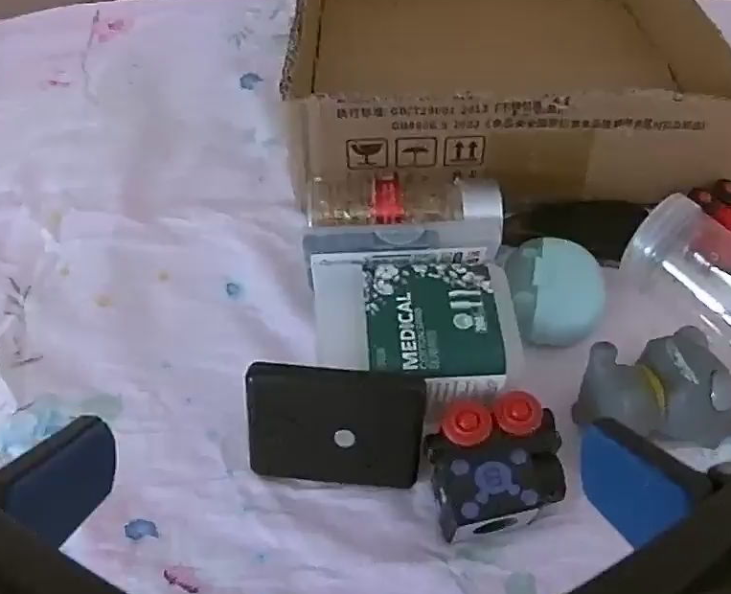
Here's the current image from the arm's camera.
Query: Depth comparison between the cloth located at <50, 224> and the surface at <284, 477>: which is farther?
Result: cloth located at <50, 224>
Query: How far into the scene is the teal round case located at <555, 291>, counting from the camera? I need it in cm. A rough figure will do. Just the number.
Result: 32
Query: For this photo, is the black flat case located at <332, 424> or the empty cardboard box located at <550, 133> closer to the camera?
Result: black flat case
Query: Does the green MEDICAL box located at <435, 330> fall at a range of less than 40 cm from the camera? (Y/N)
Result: Y
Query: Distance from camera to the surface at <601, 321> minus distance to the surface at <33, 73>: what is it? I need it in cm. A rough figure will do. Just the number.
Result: -14
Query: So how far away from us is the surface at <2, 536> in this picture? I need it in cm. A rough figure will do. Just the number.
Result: 7
